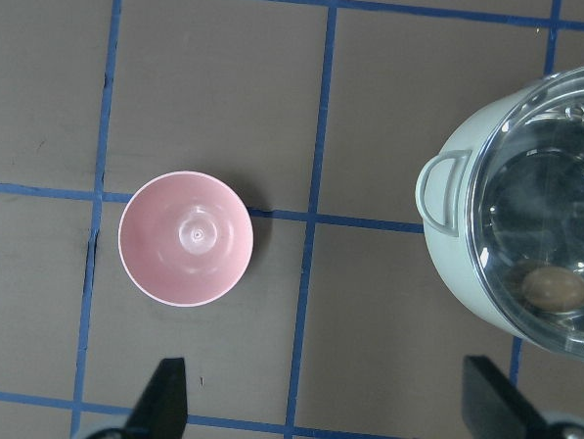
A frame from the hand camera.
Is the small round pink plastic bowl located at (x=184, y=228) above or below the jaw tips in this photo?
above
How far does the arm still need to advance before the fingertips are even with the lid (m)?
~0.299m
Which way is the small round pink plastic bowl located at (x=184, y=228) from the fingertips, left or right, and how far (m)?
left 0.125m
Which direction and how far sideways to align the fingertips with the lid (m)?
right 0.235m
